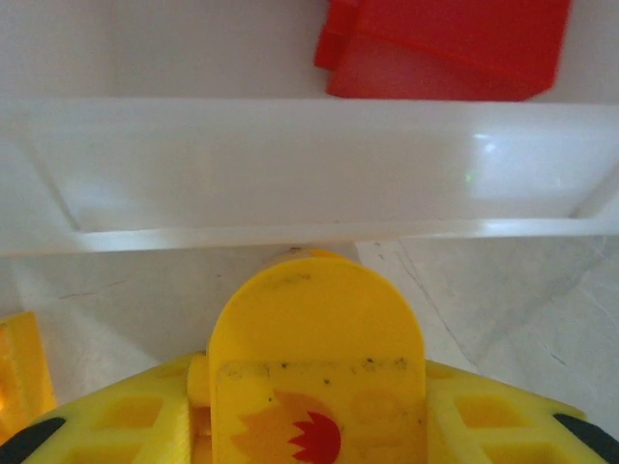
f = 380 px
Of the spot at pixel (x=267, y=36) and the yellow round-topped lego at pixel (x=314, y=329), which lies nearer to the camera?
The yellow round-topped lego at pixel (x=314, y=329) is nearer the lens.
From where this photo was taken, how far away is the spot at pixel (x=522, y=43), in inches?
Roughly 3in from the viewpoint.
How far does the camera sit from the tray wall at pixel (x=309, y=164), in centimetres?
Approximately 6cm.
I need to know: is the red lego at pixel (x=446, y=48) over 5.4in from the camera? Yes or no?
no
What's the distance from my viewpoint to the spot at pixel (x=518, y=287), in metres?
Somewhere near 0.10m.
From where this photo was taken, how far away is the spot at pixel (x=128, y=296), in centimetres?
The camera is 9cm from the spot at pixel (x=128, y=296).
